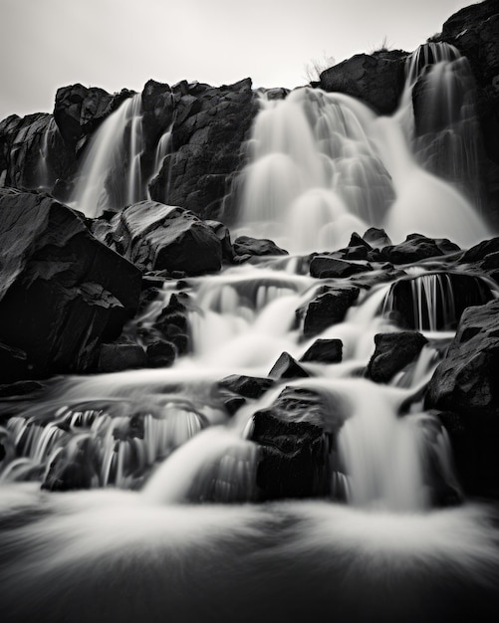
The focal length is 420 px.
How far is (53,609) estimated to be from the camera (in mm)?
2631

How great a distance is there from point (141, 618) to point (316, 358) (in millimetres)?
5064

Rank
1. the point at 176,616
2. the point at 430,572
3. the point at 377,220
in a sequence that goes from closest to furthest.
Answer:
the point at 176,616, the point at 430,572, the point at 377,220

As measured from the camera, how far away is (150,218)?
1398 centimetres

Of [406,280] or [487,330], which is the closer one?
[487,330]

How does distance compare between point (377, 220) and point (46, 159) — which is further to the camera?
point (46, 159)

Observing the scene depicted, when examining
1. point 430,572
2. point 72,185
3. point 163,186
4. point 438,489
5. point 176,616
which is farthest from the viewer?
point 72,185

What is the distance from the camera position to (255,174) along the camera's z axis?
67.1 feet

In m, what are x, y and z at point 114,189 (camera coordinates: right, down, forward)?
(-7.93, -7.14, 24.42)

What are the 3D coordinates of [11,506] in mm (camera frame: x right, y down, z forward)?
(-2414, 1975, 4230)

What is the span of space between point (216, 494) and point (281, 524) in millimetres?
836

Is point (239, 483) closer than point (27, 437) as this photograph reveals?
Yes

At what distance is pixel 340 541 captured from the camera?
3457mm

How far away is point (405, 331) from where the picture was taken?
640 cm

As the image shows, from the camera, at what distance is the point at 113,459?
4844 mm

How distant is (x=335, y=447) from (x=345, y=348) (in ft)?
10.8

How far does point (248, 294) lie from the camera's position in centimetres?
1112

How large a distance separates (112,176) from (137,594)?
25.2 meters

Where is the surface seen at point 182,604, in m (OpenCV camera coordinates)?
(-0.42, 1.85, 2.63)

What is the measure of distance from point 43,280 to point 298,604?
672cm

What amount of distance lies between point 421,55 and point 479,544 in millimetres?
25648

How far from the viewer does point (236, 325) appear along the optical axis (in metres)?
10.1

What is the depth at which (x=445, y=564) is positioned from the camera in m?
3.06
